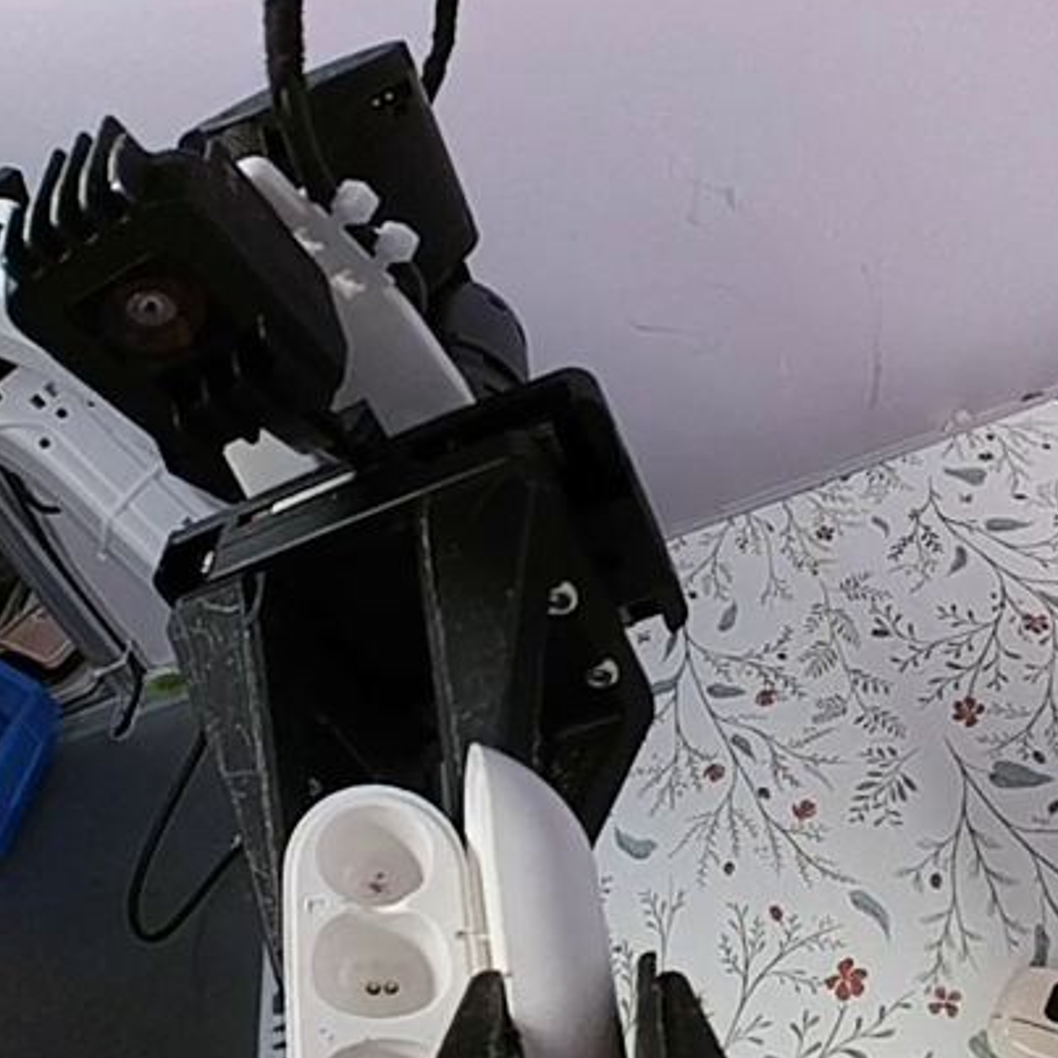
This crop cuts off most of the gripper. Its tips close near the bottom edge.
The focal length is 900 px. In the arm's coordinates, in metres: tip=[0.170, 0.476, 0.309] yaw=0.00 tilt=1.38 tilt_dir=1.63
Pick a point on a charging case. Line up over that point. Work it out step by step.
Charging case: at (395, 909)
Going straight down, the gripper lands at: (582, 1009)
Error right in the picture ≈ -0.019 m
Error up in the picture ≈ 0.010 m
Picture right, in the arm's axes = (cos(yaw), sin(yaw)) = (cos(0.00), sin(0.00)) = (1.000, 0.000)
Picture up, in the arm's axes = (-sin(yaw), cos(yaw)) = (0.000, 1.000)
Move = error right × picture right + error up × picture up = -0.019 × (1.000, 0.000) + 0.010 × (0.000, 1.000) = (-0.019, 0.010) m
Target = tip + move = (0.170, 0.476) + (-0.019, 0.010) = (0.151, 0.486) m
Distance to move = √((-0.019)² + 0.010²) = 0.021 m
Already lined up (within 0.02 m)? 0.021 ≥ 0.02, so no
